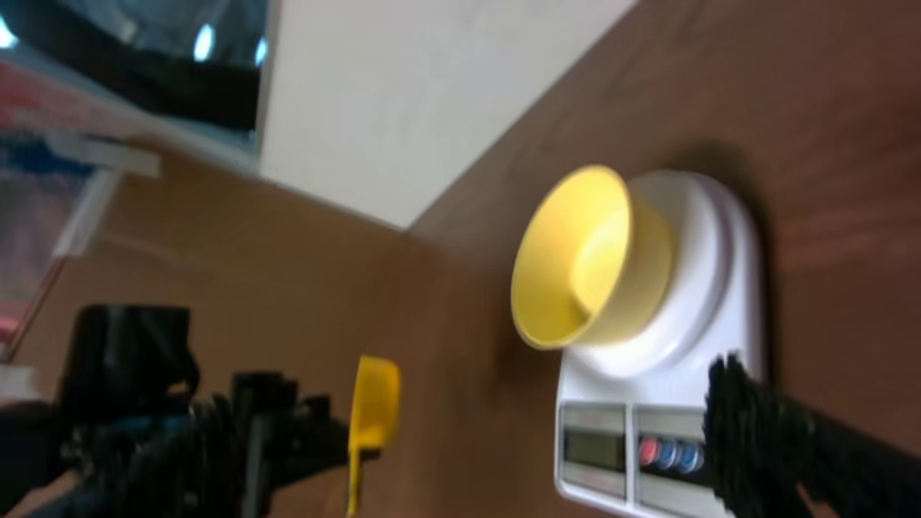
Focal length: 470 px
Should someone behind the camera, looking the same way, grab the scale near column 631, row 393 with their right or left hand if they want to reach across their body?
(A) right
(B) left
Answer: B
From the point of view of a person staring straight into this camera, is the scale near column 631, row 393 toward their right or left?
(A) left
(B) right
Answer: A
